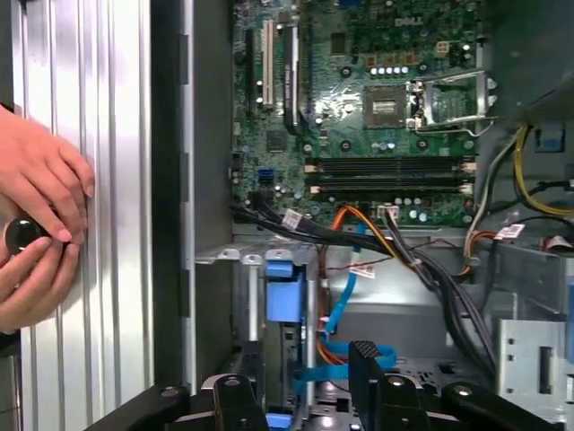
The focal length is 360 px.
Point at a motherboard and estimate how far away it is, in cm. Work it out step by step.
Location: (355, 96)
Endpoints: (233, 108), (475, 114)
Apparent span = sqrt((475 - 233)**2 + (114 - 108)**2) = 242 px
Physical span ~ 23.9 cm
Depth = focal length * physical span / apparent span = 360 * 23.9 / 242 = 35.6 cm
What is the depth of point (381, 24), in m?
0.35
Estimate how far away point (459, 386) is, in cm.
10.9
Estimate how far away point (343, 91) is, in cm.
36.1
